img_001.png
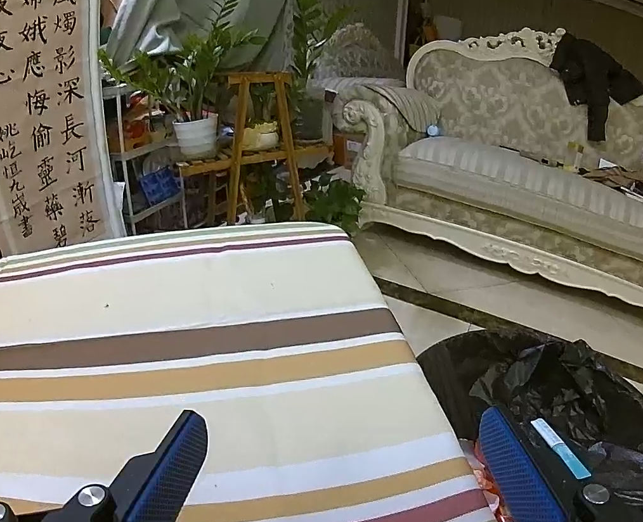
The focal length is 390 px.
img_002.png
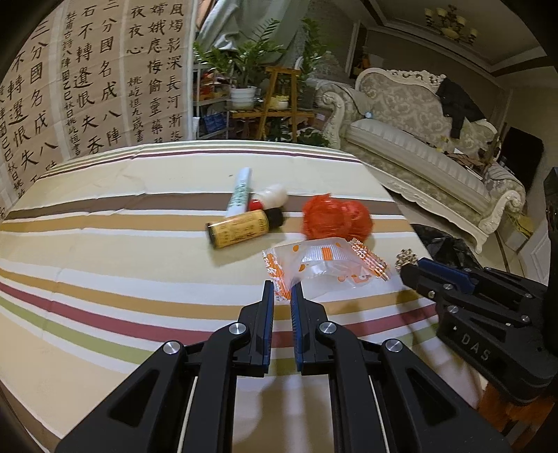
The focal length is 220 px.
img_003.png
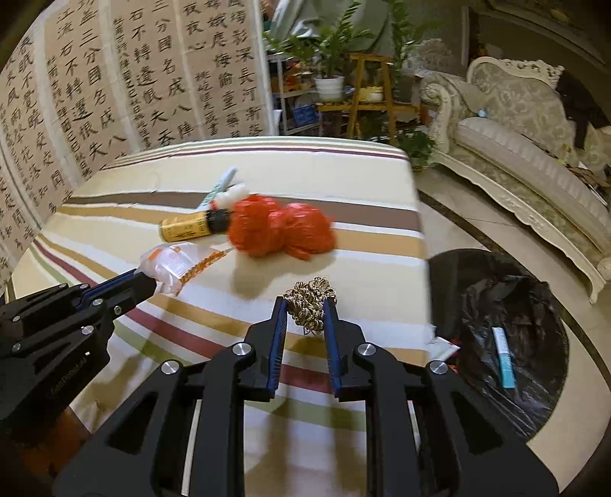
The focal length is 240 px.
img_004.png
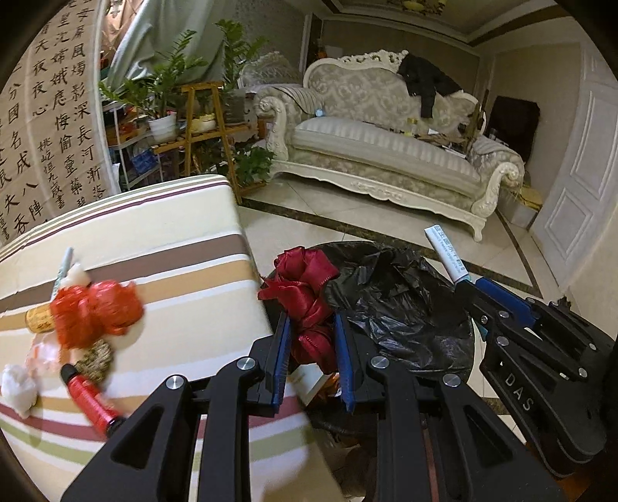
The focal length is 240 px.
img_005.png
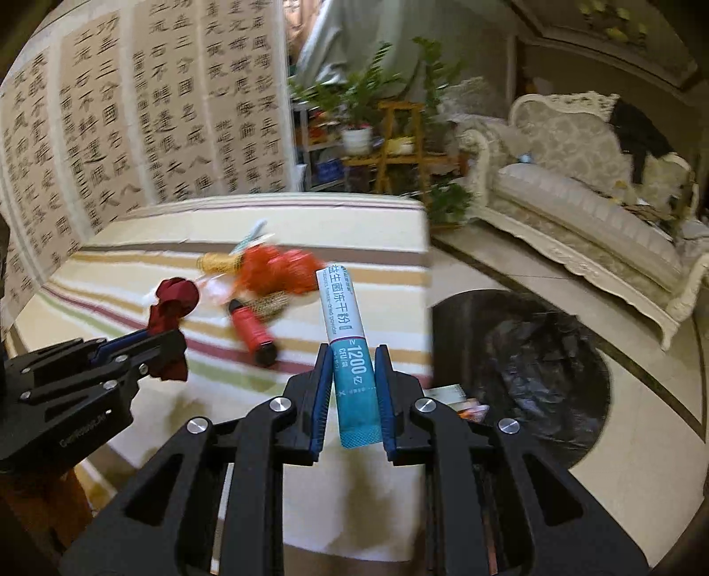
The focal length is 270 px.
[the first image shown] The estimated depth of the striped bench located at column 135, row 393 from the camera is 8.6 inches.
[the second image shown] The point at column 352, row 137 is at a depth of 56.7 inches.
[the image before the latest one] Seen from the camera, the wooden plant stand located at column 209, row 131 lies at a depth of 40.0 inches.
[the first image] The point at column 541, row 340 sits 14.9 inches from the camera.
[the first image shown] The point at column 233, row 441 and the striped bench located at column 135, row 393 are 3.0 inches apart.
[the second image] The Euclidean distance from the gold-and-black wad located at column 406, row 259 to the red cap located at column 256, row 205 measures 5.9 inches.
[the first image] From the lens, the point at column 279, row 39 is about 62.3 inches away.
